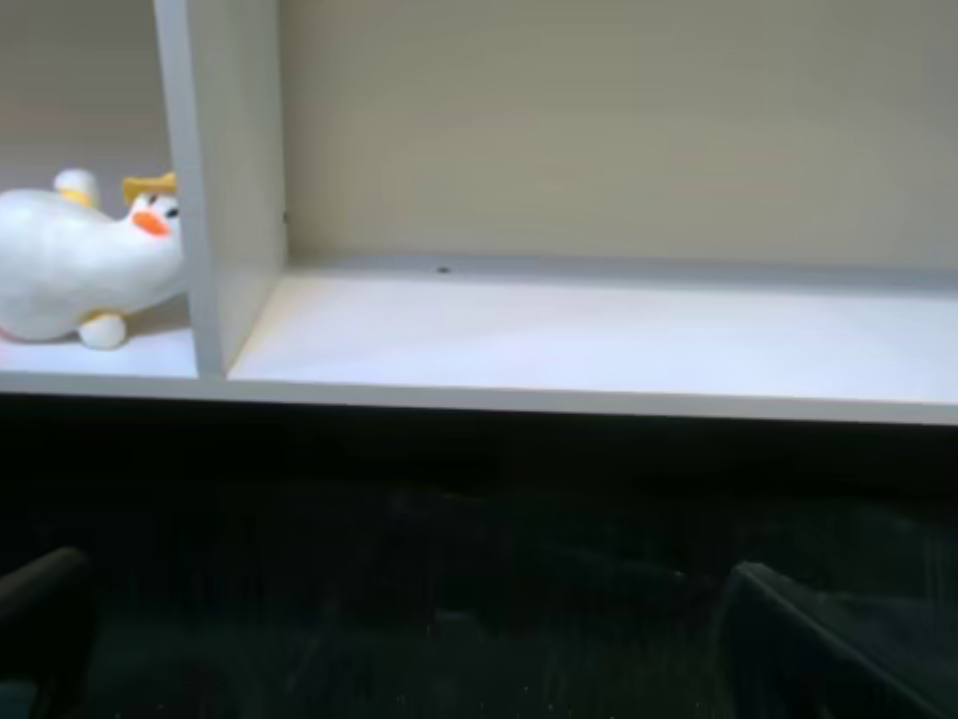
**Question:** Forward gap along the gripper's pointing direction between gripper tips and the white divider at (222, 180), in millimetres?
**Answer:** ~232 millimetres.

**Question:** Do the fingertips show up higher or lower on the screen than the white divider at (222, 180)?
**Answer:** Lower.

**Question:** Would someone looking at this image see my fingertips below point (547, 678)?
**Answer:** No.

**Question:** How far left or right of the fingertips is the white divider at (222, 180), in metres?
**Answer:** Left 0.091 metres.

